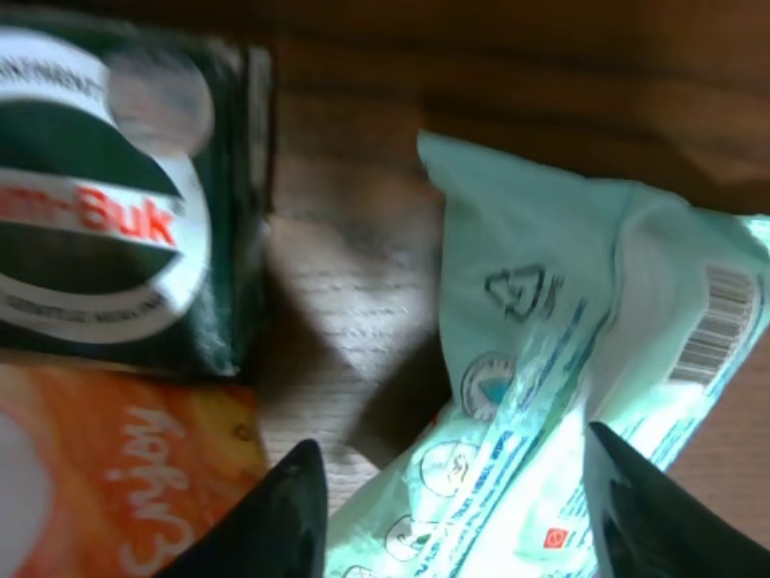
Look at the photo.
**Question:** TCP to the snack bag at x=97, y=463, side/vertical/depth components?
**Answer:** 5.9 cm left, then 0.7 cm up, then 0.4 cm back

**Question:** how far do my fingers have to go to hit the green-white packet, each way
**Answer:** 3.4 cm right, then 2.6 cm up, then 2.1 cm forward

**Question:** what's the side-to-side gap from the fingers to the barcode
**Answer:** 5.4 cm right

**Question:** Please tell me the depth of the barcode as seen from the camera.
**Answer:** 9.9 cm

